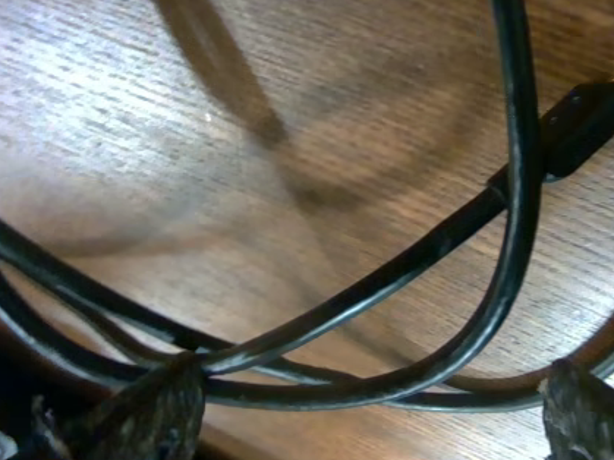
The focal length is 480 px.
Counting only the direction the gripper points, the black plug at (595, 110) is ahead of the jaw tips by 14 millimeters.
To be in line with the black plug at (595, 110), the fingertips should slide 39 millimeters to the right.
